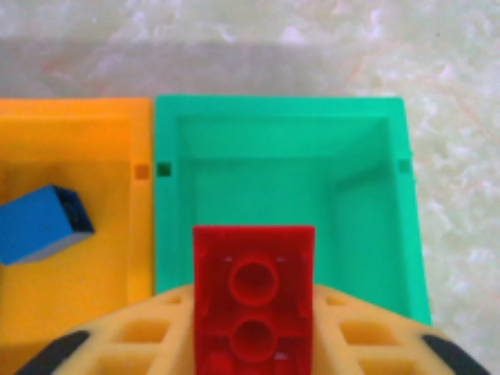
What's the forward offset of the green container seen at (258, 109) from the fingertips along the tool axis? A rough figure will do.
around 74 mm

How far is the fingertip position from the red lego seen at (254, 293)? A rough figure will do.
around 12 mm

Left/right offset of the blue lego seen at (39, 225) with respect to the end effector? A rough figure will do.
left by 119 mm

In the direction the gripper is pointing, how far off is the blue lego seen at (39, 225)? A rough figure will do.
around 66 mm

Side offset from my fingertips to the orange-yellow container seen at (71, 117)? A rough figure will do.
left by 82 mm

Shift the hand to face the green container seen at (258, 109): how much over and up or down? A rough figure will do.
right by 1 mm, up by 34 mm

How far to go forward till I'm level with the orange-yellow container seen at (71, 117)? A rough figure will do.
around 63 mm

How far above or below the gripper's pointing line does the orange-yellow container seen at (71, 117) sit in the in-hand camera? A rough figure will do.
up by 34 mm

